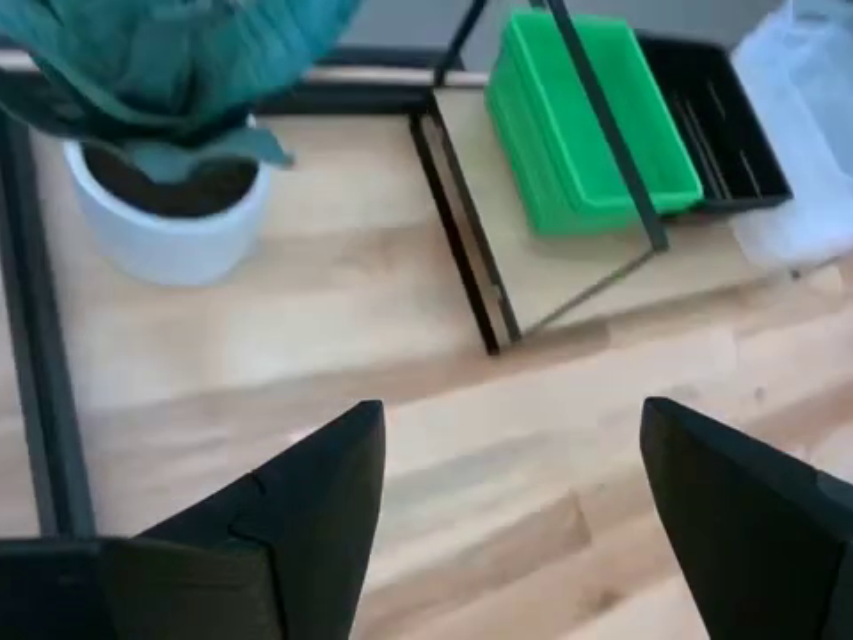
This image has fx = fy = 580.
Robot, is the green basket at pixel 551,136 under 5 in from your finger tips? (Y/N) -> N
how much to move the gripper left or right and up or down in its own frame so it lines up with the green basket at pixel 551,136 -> 1.8 in to the right, 1.7 in up
